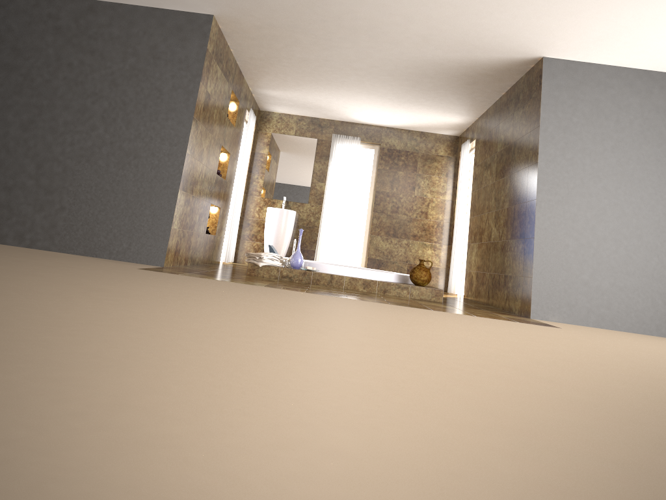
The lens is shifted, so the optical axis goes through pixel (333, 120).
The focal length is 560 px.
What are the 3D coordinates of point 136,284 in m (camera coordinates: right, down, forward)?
(-1.11, 0.93, 3.19)

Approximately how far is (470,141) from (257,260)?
4.04 meters

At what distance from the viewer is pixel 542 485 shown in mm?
874

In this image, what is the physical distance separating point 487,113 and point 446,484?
7.06 m

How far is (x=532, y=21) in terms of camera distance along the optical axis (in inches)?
193

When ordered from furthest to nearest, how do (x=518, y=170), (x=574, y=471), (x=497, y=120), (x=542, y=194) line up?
(x=497, y=120), (x=518, y=170), (x=542, y=194), (x=574, y=471)

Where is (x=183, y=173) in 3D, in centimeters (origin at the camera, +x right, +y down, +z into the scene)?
(-143, 50, 535)

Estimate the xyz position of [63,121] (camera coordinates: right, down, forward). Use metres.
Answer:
(-2.61, 0.01, 5.45)

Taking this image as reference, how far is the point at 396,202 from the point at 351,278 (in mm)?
3478

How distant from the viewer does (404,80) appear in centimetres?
690

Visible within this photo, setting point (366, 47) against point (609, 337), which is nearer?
point (609, 337)

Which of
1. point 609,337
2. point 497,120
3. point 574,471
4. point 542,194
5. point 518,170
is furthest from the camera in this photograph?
point 497,120

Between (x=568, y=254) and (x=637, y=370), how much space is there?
2.86m

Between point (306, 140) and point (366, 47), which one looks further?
point (306, 140)

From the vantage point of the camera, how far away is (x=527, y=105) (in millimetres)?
5921

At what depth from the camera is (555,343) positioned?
3123 mm

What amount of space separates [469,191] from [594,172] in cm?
359

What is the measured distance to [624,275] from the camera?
5.12 meters

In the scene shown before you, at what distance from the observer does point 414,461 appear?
90 cm

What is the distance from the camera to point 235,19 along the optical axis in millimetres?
5758

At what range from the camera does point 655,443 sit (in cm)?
123

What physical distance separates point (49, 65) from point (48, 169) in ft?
3.44

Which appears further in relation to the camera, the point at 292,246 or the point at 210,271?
the point at 292,246
